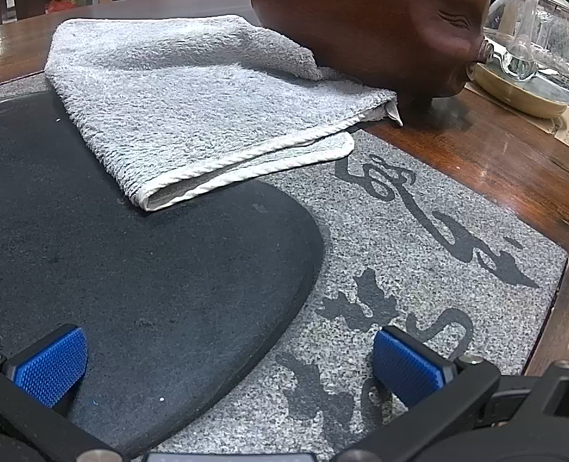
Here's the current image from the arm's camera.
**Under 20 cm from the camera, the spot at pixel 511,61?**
nope

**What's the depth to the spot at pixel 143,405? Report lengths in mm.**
approximately 129 mm

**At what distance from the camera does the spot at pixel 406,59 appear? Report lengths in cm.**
approximately 30.1 cm

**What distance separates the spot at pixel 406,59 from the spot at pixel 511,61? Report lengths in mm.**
approximately 184 mm

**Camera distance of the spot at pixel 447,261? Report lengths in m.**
approximately 0.207 m

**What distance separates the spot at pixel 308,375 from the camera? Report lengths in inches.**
approximately 5.8 in

